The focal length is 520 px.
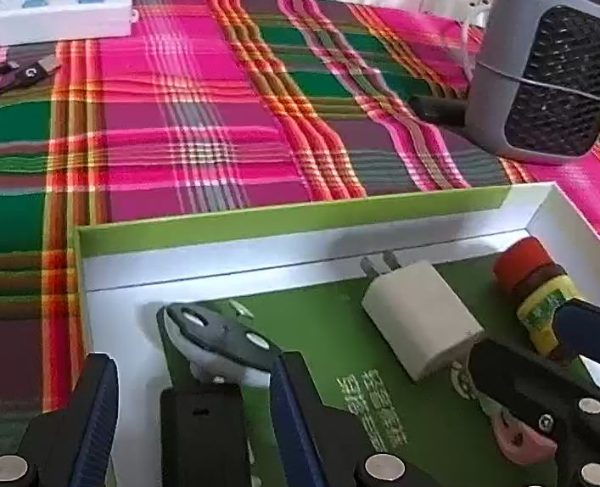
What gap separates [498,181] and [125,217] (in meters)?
0.23

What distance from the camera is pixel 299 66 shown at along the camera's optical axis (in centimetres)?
35.9

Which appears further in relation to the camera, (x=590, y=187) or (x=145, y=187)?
(x=590, y=187)

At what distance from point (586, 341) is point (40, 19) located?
14.38 inches

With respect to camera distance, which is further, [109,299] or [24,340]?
[109,299]

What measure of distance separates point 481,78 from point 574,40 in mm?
67

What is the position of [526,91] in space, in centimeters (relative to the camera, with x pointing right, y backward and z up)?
(14.1, -28.8, 8.9)

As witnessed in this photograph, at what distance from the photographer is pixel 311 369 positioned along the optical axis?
0.616 feet

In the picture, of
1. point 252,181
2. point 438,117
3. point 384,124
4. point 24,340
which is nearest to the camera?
point 24,340

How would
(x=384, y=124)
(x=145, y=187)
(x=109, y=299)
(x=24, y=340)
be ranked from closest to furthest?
(x=24, y=340), (x=109, y=299), (x=145, y=187), (x=384, y=124)

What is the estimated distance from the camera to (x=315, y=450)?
0.09 meters

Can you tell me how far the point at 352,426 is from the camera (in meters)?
0.09

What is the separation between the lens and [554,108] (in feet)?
0.98

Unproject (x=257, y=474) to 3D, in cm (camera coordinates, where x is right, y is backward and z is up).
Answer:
(-1.1, -15.5, -7.4)

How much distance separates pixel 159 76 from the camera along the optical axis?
1.003 feet

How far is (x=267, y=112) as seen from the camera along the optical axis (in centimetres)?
30.2

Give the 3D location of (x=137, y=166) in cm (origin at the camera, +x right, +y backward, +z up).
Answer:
(-7.8, -24.3, 3.7)

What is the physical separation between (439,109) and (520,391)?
0.25m

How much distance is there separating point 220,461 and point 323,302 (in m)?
0.09

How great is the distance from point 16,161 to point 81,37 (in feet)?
0.48

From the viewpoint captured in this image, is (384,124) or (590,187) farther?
(590,187)

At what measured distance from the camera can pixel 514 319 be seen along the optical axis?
0.758ft

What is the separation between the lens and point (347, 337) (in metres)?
0.20
